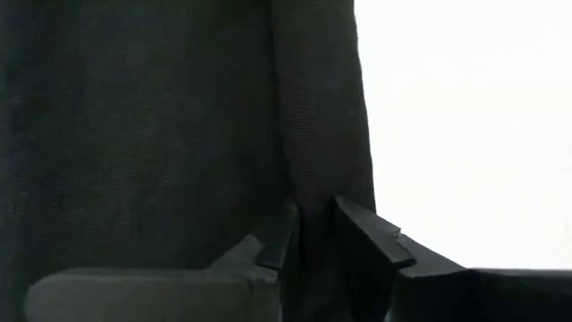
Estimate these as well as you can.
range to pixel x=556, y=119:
155 millimetres
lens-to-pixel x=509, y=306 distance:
35 millimetres
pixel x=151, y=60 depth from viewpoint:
117 millimetres
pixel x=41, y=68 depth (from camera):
112 millimetres
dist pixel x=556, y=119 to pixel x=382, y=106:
104 millimetres
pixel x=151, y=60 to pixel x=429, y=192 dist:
133 millimetres
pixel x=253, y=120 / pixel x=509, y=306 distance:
103 millimetres
